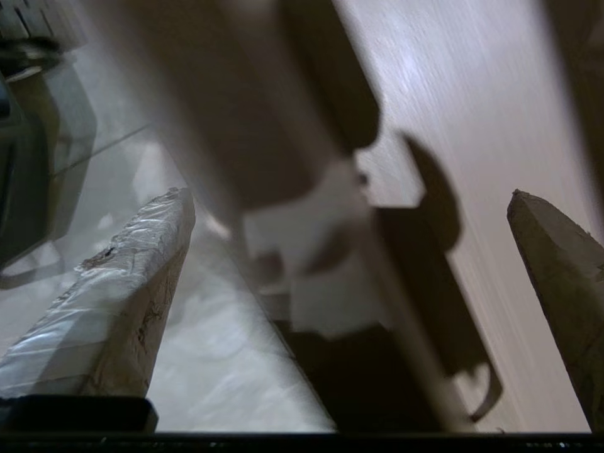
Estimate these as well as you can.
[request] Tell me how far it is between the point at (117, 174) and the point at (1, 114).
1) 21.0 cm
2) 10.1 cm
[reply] 1)
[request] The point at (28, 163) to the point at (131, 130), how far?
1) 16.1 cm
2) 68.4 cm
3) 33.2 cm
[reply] 1)
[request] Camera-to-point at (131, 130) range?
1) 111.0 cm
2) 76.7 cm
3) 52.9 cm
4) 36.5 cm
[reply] 3)
